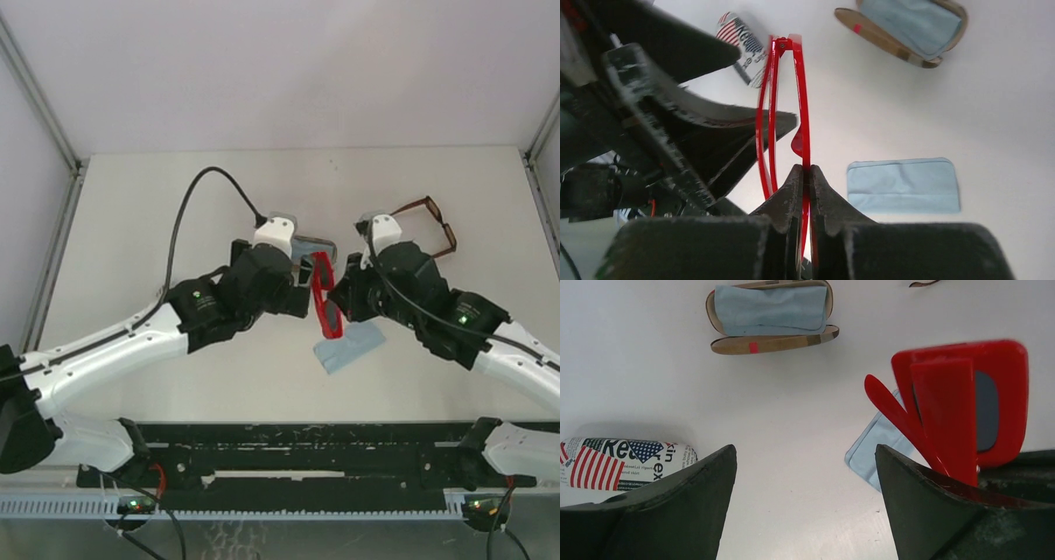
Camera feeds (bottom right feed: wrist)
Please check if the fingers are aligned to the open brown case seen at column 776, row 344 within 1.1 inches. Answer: no
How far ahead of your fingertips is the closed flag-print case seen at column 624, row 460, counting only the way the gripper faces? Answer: Roughly 6.4 centimetres ahead of the tips.
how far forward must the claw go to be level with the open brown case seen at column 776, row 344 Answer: 17.4 centimetres more.
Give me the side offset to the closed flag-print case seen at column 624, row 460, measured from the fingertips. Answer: It comes to 20.6 centimetres left.
